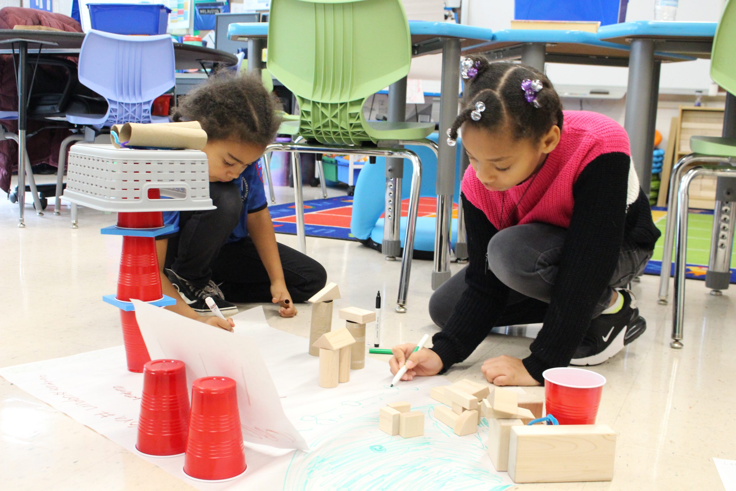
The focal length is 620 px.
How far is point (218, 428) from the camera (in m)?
0.768
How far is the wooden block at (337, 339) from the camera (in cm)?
109.2
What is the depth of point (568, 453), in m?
0.816
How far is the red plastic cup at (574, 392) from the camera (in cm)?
85.6
